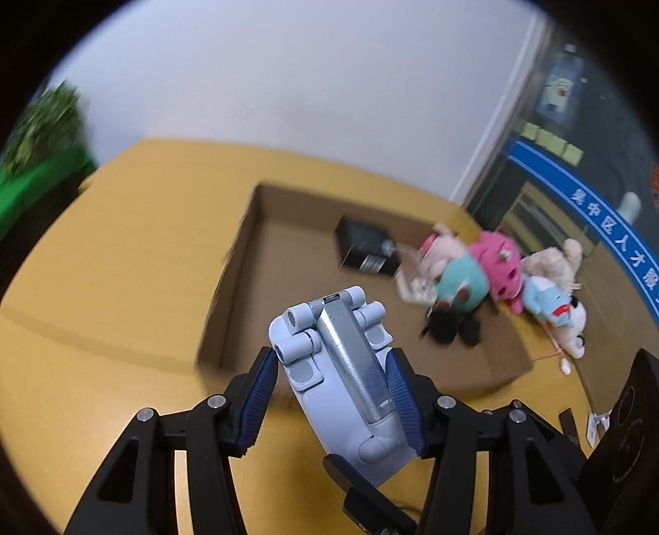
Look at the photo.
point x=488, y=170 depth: 86.7 cm.
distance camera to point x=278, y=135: 74.5 cm.
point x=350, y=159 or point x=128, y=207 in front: Point x=128, y=207.
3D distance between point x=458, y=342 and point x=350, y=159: 72.7 cm.
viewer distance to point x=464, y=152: 83.2 cm.
